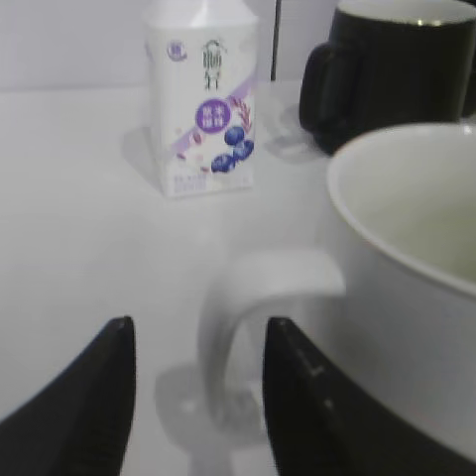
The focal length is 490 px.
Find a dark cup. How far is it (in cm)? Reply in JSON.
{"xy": [393, 63], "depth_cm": 27.2}
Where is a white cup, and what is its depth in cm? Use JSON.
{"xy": [400, 288], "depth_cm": 10.2}
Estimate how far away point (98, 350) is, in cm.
9.8
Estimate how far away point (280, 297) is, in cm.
11.9
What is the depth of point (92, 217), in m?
0.263
